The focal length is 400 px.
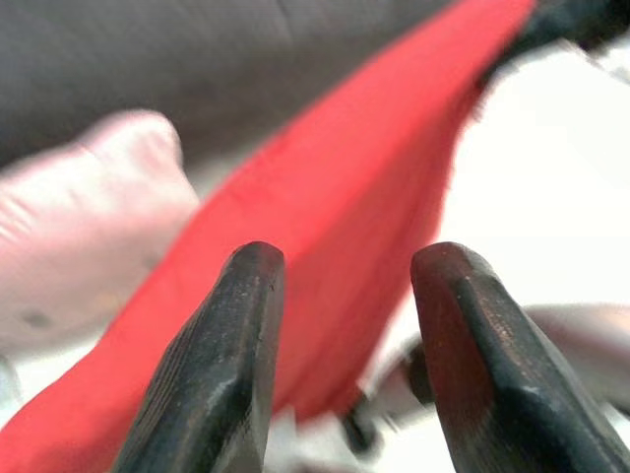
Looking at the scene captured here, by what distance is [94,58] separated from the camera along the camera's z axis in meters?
0.531

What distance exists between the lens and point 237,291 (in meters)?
0.071

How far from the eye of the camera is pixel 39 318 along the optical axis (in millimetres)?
627

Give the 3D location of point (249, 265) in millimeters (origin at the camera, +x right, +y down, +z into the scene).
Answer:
(-14, 6, 82)

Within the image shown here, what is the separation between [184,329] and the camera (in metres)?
0.067

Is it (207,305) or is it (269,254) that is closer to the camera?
(207,305)

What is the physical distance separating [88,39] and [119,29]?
0.044m

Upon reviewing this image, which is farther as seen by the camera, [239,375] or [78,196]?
[78,196]

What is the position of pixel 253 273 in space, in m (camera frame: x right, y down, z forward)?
(-0.013, 0.007, 0.078)

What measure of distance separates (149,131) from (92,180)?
0.357 feet

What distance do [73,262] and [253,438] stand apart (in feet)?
2.064

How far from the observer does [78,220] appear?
55.9 cm

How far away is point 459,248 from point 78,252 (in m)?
0.621

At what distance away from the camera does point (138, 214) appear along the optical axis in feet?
2.022

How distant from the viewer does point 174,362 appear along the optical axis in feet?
0.194

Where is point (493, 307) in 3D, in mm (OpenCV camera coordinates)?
(29, 12, 67)

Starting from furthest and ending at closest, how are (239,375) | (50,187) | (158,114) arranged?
(158,114)
(50,187)
(239,375)

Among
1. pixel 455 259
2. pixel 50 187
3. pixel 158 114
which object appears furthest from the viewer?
pixel 158 114

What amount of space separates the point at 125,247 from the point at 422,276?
2.082 feet

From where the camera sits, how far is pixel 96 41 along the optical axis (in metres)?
0.529

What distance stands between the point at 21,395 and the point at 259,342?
802 millimetres

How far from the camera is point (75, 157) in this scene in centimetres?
55.4

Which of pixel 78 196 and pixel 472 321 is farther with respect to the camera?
pixel 78 196
